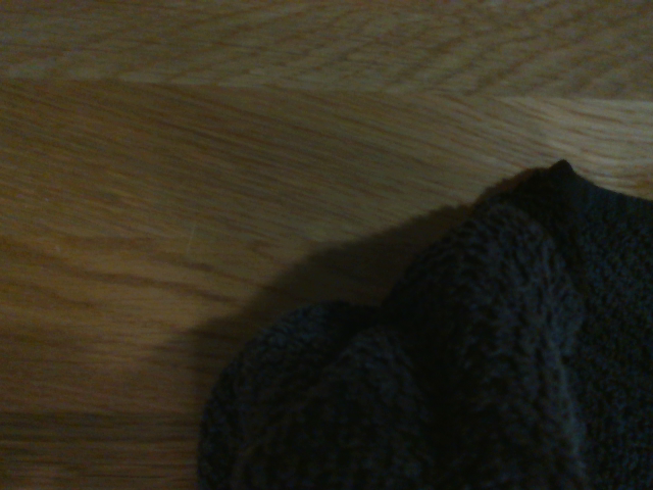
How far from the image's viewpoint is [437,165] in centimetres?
18.3

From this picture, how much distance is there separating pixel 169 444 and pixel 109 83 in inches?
4.07

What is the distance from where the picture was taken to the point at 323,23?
0.19 meters

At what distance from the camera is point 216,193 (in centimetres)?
17.7

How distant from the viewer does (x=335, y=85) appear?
187 millimetres

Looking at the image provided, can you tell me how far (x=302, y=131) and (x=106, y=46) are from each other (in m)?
0.06

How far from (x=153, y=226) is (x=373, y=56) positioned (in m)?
0.08

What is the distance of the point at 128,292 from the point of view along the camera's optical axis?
0.557 ft

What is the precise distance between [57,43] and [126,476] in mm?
124

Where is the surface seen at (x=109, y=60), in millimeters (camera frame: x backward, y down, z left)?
(-184, -53, 64)

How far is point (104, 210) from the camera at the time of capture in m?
0.17

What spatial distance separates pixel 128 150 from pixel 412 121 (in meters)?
0.08

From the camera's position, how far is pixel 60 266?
0.17 m

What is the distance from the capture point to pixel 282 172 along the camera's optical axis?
180mm

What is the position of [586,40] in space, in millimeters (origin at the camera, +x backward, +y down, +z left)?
(-196, -62, -81)

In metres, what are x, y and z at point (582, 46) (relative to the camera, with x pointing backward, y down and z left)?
(-0.195, -0.060, -0.080)

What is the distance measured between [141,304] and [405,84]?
0.10m

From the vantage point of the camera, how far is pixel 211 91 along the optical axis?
18.4 cm
